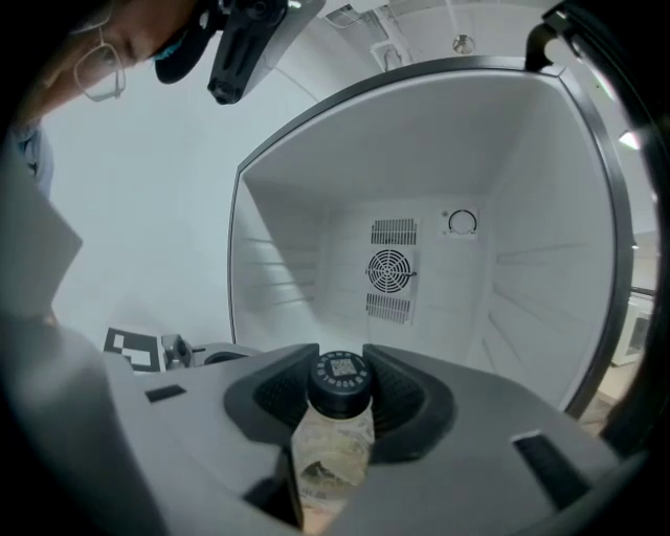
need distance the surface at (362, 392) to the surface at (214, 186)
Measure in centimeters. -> Just about 60.2cm.
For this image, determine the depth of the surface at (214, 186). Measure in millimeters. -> Roughly 390mm.
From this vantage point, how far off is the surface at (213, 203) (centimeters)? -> Close to 39.6cm.
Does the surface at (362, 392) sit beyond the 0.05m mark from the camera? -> yes
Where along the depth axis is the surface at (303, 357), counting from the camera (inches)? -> I'd say 3.2in.
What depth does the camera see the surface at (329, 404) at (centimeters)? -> Approximately 7.2cm.
